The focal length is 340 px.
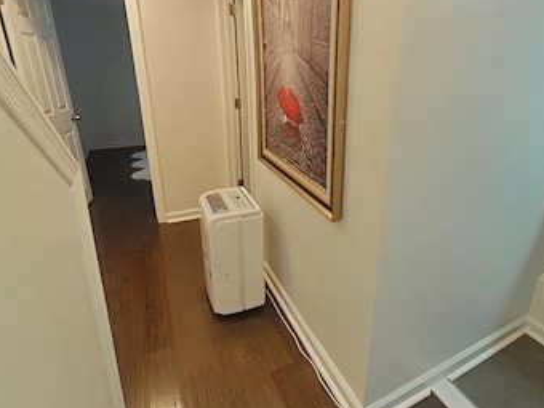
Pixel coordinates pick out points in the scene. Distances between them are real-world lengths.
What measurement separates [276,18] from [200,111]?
1.44 meters

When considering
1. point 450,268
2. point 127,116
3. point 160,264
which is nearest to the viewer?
point 450,268

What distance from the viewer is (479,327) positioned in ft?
4.87

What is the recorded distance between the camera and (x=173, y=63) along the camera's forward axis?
2494 millimetres

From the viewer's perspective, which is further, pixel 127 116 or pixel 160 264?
pixel 127 116

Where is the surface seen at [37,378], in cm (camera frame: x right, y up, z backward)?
(-41, -30, -67)

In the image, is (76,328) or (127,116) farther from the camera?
(127,116)

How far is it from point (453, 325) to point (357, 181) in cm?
81

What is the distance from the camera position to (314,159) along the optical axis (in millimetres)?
1307

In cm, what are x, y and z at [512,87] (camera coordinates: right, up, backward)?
(80, 39, -100)

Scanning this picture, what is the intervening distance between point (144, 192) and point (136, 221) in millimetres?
641

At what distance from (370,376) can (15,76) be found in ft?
4.47

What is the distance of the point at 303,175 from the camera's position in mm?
1424

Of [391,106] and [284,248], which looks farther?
[284,248]

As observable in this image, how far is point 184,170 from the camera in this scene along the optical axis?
2875 mm

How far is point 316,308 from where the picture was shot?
5.15 feet

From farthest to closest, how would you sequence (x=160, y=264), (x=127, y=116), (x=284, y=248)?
1. (x=127, y=116)
2. (x=160, y=264)
3. (x=284, y=248)

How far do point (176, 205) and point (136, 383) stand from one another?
1.59 metres

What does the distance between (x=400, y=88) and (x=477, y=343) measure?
130 cm

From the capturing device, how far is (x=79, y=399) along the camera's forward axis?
90 cm

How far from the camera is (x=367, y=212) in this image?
3.45 ft

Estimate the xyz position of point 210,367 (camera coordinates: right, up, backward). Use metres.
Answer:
(-0.26, -0.72, -1.64)

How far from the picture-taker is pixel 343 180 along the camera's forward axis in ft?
3.75
